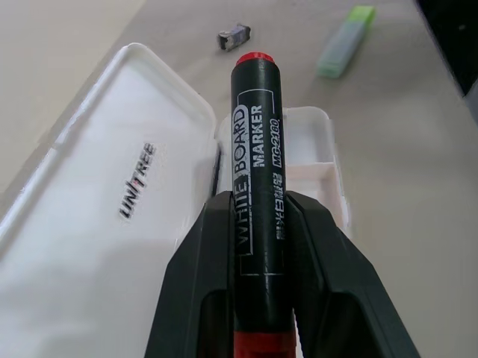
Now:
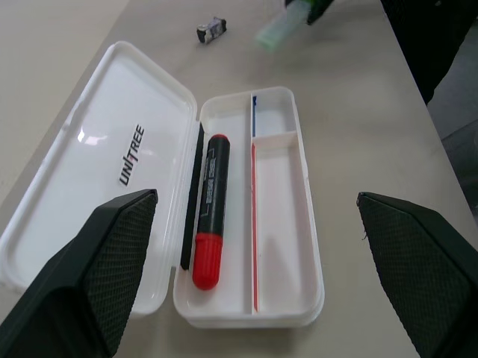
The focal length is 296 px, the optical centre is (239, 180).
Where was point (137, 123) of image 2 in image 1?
[146, 140]
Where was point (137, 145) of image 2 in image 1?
[145, 166]
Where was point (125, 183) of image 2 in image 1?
[127, 214]
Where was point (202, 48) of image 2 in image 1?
[222, 56]
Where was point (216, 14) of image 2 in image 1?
[240, 20]
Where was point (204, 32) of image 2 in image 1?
[225, 39]
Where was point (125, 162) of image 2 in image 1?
[129, 188]
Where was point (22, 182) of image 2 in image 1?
[12, 189]
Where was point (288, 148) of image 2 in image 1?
[321, 180]
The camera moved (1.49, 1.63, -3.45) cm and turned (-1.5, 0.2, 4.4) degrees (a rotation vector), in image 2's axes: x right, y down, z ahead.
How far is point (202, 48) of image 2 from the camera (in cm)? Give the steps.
Same point in image 1: (222, 56)
Lens distortion: small
With the camera's turn undone = (222, 56) rotated by (1.5, -0.2, -4.4) degrees = (211, 48)
Shift in x = 211 - 202 = 9 px, too small to triangulate
Estimated depth ≈ 37.5 cm
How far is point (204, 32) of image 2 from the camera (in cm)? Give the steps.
Same point in image 1: (225, 39)
Lens distortion: small
With the camera's turn undone = (225, 39) rotated by (1.5, -0.2, -4.4) degrees = (213, 31)
Shift in x = 213 - 204 = 9 px, too small to triangulate
Estimated depth ≈ 35.6 cm
